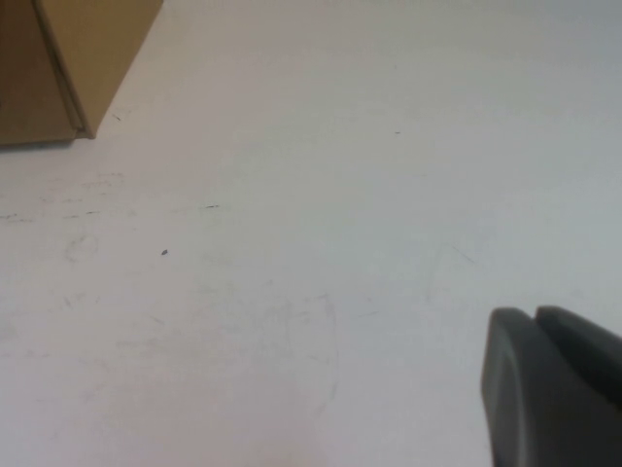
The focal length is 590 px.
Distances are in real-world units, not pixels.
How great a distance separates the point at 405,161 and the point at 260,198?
0.320ft

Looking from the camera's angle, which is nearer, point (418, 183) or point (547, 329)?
point (547, 329)

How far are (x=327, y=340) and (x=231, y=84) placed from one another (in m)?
0.284

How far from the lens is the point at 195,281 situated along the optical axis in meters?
0.312

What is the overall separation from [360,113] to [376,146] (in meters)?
0.047

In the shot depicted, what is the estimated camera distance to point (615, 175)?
1.150 ft

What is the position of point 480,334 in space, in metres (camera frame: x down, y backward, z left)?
(0.043, -0.270, -0.081)

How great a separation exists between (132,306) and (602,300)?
229mm

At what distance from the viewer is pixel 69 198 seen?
380 millimetres

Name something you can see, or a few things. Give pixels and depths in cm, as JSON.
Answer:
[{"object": "box", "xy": [59, 67], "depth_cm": 38.6}]

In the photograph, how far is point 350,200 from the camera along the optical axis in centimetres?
35.3

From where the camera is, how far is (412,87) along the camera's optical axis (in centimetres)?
45.7

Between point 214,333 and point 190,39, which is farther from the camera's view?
point 190,39

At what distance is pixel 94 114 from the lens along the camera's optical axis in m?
0.435

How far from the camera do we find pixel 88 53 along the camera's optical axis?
1.396ft

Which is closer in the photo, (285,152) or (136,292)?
(136,292)

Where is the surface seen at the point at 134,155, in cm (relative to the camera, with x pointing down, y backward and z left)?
(-6.0, -41.4, 11.8)

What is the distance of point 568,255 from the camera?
304mm
